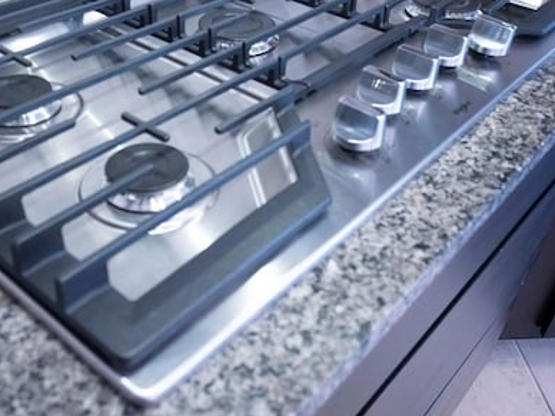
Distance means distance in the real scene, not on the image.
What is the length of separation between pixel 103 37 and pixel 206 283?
0.45 metres

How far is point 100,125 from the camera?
63 cm

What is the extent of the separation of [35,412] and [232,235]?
0.60ft

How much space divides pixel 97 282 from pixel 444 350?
0.56 m

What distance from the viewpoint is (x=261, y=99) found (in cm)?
63

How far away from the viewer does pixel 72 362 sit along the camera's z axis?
40 cm

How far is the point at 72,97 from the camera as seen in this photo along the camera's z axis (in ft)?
2.16

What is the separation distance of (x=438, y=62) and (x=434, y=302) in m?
0.25

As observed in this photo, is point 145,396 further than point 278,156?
No

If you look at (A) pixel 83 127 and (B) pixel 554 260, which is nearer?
(A) pixel 83 127

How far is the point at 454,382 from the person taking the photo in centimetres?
109

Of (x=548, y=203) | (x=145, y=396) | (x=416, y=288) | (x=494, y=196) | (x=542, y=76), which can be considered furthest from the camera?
(x=548, y=203)

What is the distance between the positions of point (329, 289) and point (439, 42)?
1.24 ft

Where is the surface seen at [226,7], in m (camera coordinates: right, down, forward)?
(-0.07, -0.26, 0.80)

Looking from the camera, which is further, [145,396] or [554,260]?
[554,260]

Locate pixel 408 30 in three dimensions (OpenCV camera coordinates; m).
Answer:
(0.16, -0.21, 0.75)

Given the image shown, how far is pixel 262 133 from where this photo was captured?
601 mm

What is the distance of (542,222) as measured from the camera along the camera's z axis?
97cm

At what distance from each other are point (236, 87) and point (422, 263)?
26 centimetres

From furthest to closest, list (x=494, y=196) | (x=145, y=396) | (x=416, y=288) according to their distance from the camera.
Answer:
(x=494, y=196)
(x=416, y=288)
(x=145, y=396)

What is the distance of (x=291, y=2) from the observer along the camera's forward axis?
33.7 inches

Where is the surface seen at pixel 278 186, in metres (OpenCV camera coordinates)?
(0.00, -0.02, 0.54)

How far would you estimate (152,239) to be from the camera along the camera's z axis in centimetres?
50
